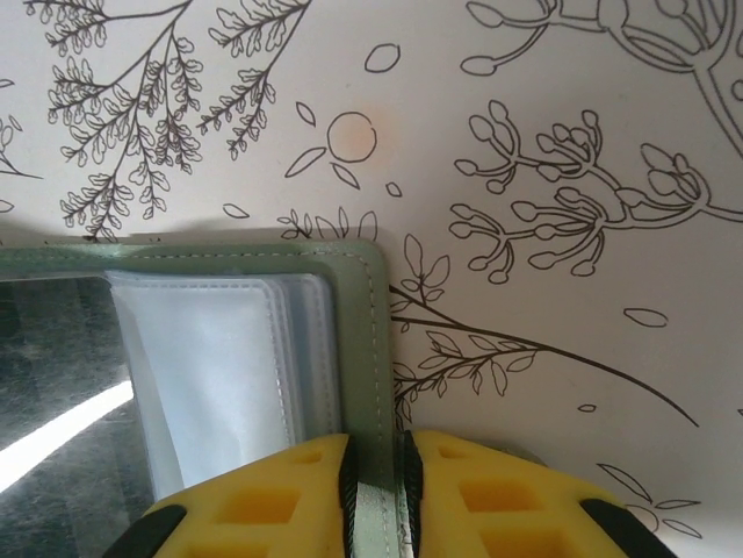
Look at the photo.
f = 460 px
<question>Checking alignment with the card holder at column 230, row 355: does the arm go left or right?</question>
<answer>left</answer>
